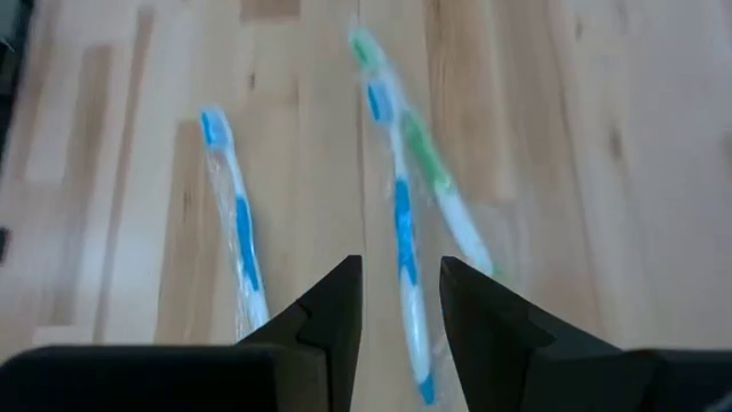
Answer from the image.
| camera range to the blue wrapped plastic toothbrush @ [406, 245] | 213 millimetres. |
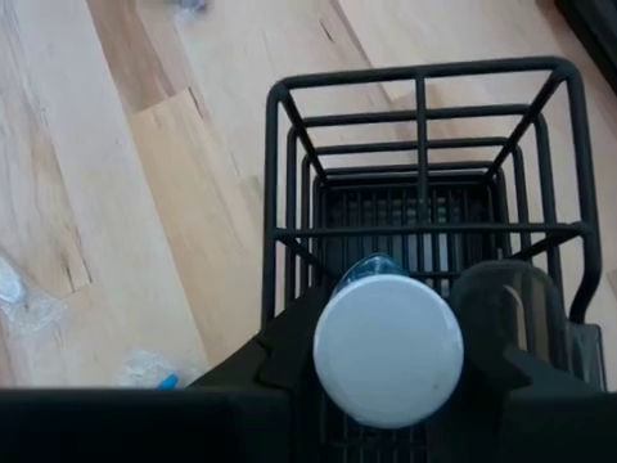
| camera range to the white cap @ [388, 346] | 63 millimetres. |
